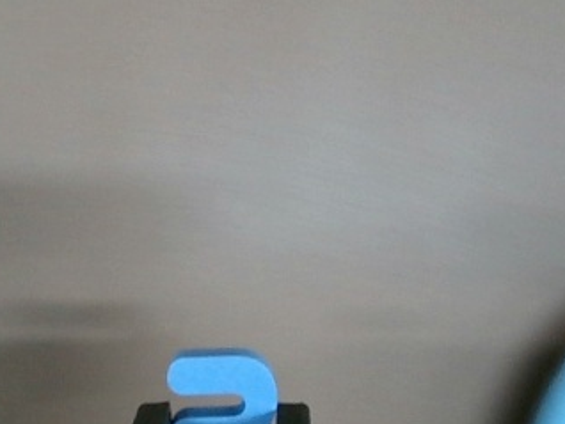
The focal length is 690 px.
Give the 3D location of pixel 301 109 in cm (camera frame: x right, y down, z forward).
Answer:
(0.7, -4.0, 26.8)

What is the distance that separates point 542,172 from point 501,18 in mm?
67

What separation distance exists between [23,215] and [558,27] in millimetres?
230

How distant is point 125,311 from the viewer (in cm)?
25.5

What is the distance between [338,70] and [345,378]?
0.12 metres

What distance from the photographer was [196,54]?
25.9cm

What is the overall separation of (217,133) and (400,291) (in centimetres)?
9.6

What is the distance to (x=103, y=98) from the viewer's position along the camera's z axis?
0.25 m

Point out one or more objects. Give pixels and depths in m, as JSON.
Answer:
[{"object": "blue letter", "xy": [251, 384], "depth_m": 0.143}]

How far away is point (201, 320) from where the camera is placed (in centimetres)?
26.0

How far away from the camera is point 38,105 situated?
24.8 centimetres

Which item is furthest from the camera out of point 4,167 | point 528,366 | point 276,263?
point 528,366

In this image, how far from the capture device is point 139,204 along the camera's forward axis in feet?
0.84

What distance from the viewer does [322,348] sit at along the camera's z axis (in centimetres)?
27.0

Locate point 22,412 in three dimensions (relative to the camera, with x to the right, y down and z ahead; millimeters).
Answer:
(-94, 72, 247)

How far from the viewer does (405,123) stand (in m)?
0.28

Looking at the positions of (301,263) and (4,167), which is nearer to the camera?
(4,167)

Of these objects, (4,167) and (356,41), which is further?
(356,41)
